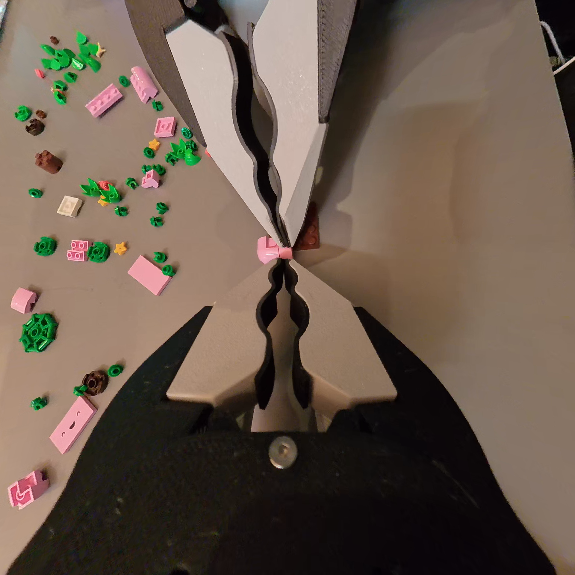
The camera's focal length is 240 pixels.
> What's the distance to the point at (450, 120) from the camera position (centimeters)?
About 15.6 centimeters from the camera.
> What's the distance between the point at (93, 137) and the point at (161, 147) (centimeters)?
7.7 centimeters
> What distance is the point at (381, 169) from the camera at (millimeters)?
Approximately 159 millimeters.
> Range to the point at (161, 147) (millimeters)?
Roughly 201 millimeters from the viewpoint.
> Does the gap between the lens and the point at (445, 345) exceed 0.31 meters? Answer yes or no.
No.
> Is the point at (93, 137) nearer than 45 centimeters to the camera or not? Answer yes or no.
Yes.
